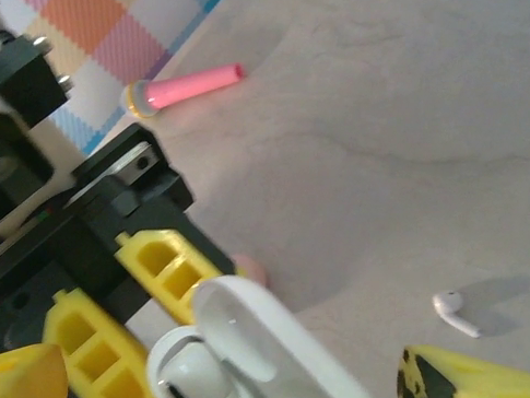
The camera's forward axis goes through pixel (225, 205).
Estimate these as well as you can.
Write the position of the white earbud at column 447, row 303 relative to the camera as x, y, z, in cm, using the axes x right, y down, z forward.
(13.7, 6.0, 26.3)
